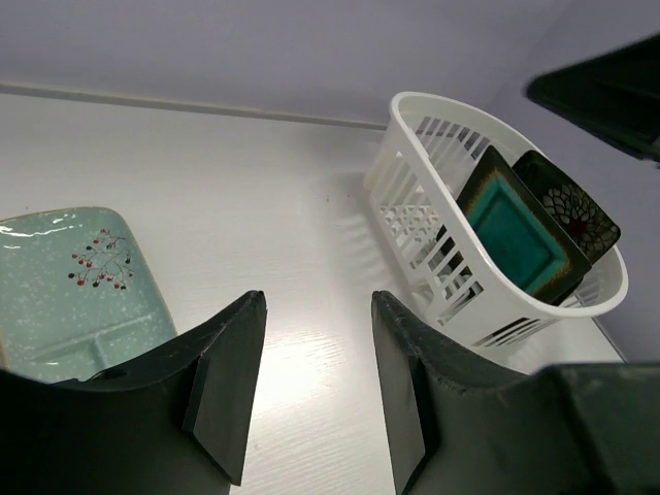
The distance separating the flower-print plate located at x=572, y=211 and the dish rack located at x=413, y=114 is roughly 27.8cm.
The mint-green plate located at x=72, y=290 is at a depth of 39.1cm.
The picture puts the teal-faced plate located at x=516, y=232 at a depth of 51.9cm.
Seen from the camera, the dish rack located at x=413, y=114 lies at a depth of 63.4cm.
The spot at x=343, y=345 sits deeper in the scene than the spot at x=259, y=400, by 8.0cm.
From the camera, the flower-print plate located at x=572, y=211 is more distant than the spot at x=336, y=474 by 18.4cm.
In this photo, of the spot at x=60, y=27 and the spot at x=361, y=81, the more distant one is the spot at x=361, y=81.
